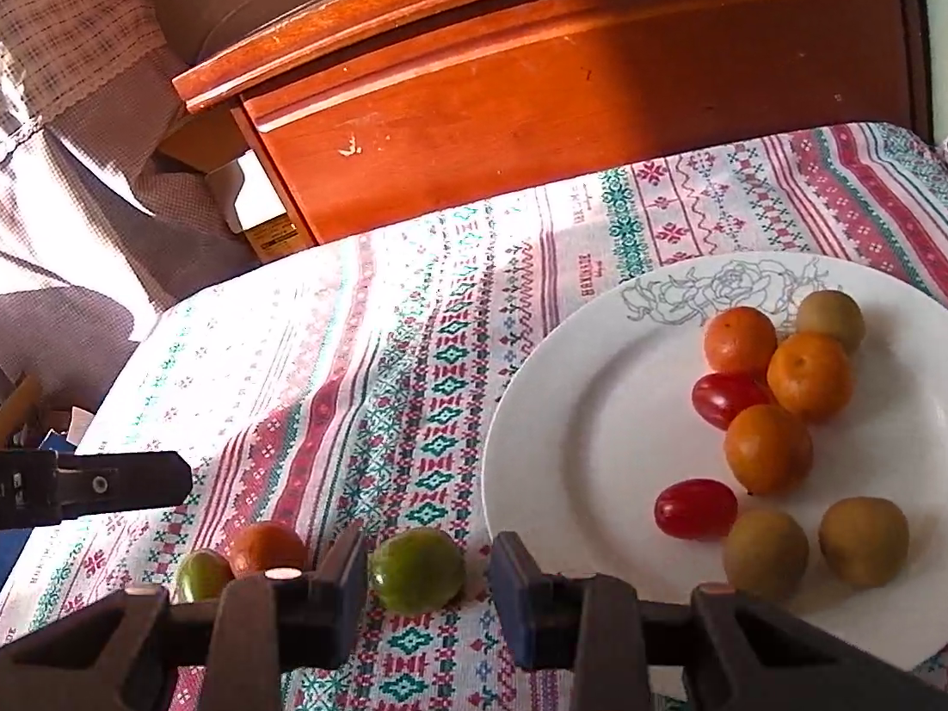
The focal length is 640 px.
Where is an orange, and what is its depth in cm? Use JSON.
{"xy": [265, 546], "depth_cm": 23.7}
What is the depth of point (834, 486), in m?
0.178
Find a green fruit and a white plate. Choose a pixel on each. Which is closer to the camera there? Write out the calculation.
Green fruit: pixel (415, 570), depth ≈ 20.4 cm
White plate: pixel (568, 421), depth ≈ 24.3 cm
Compare the depths: 20.4 < 24.3
Closer to the camera: green fruit
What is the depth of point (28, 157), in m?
0.492
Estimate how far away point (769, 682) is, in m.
0.060
